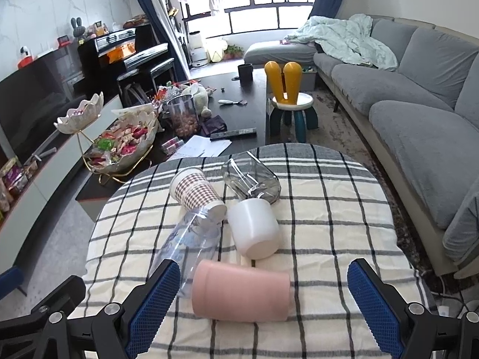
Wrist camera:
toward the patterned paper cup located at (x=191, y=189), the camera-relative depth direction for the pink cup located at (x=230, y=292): farther
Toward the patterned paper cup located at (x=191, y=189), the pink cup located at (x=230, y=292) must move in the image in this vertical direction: up.
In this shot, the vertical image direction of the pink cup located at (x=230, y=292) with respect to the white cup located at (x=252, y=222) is down.
